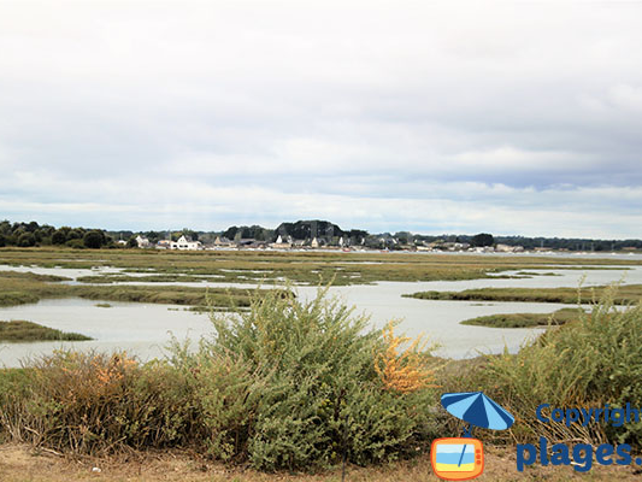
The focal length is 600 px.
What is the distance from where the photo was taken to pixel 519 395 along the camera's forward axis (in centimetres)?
764

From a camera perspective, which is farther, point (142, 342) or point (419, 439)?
point (142, 342)

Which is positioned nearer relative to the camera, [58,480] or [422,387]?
[58,480]

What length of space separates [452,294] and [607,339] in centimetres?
3893

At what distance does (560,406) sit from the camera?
7502 millimetres

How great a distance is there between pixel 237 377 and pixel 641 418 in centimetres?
483

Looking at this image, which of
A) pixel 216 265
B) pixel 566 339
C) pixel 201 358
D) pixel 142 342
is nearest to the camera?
pixel 201 358

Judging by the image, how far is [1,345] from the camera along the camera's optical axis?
22569 millimetres

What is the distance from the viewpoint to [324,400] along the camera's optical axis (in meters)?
6.71

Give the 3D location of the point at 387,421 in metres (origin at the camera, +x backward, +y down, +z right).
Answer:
(-6.69, 2.02, 0.74)

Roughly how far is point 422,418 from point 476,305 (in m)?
35.4

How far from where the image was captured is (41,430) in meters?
6.87

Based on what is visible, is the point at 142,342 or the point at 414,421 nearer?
the point at 414,421

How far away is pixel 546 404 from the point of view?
7434mm

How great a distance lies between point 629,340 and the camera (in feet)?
26.1

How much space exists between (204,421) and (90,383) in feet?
4.60

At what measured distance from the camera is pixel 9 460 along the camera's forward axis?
648 centimetres

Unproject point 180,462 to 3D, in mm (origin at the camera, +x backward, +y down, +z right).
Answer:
(-6617, 2462, -1569)

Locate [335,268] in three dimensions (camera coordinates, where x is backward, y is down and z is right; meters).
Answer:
(-77.89, 3.56, 1.88)

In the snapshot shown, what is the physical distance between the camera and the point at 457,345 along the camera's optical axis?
24415 mm

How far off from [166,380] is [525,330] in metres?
25.6

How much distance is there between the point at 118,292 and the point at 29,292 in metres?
5.74

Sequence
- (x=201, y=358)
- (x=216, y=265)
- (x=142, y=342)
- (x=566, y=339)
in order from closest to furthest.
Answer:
(x=201, y=358) < (x=566, y=339) < (x=142, y=342) < (x=216, y=265)
